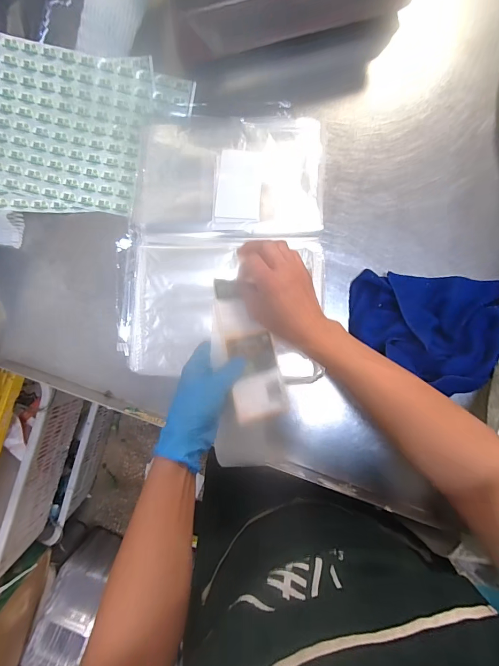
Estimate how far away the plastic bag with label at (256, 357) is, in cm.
41.6
